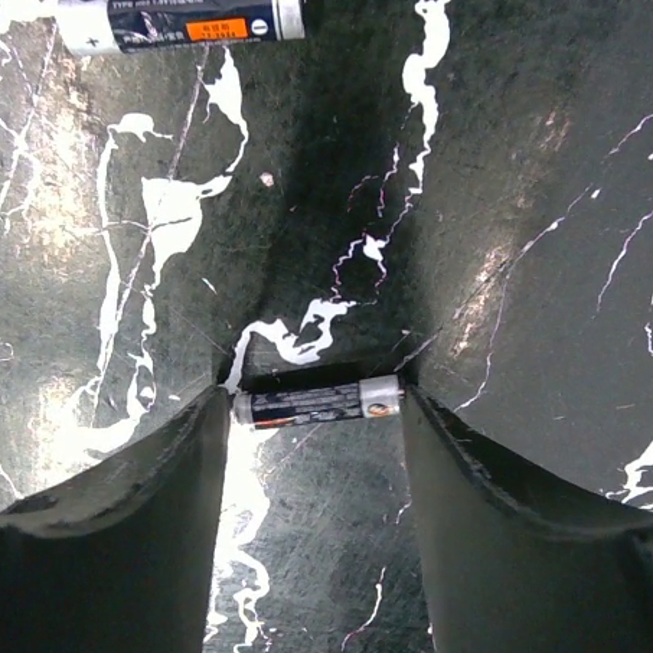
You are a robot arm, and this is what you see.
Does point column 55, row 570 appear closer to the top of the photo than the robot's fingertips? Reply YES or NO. NO
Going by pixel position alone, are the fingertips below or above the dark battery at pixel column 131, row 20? below
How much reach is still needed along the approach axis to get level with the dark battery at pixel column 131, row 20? about 2.1 cm
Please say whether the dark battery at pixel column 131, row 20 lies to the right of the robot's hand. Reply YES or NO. NO
